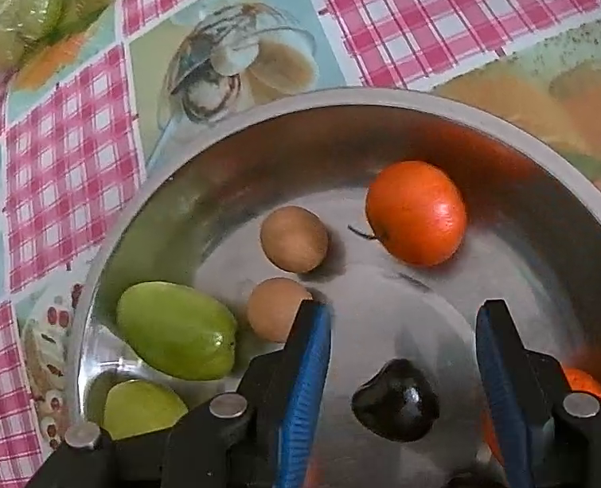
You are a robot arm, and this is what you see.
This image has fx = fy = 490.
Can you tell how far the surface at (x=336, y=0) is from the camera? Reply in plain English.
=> 0.219 m, roughly.
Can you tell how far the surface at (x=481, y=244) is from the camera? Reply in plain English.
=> 0.167 m, roughly.
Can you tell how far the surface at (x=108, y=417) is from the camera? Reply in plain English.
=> 0.182 m, roughly.
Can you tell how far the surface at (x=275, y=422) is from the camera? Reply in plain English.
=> 0.079 m, roughly.
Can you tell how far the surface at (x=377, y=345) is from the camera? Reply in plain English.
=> 0.178 m, roughly.
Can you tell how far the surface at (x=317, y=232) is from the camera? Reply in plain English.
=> 0.180 m, roughly.
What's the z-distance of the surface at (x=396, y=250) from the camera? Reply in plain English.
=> 0.157 m from the camera.
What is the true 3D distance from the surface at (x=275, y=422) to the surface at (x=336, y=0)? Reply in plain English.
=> Around 0.206 m.
